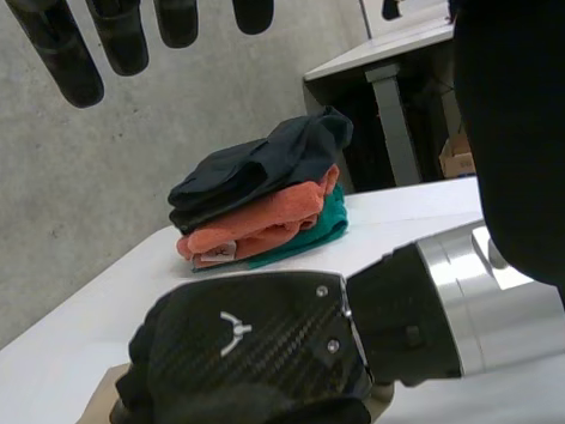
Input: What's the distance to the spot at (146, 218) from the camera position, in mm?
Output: Along the camera's viewing axis, the spot at (146, 218) is 968 mm out.
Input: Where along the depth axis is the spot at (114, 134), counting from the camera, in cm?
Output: The range from the camera to the spot at (114, 134) is 91.5 cm.
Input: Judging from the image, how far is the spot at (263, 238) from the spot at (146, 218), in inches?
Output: The spot at (146, 218) lies at a distance from the spot at (263, 238) of about 16.6 in.
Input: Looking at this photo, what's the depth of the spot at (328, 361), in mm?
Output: The distance between the lens and the spot at (328, 361) is 201 mm.
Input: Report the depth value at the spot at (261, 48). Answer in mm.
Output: From the viewpoint of this photo, the spot at (261, 48) is 1517 mm away.
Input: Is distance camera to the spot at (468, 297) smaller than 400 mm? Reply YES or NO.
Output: YES.
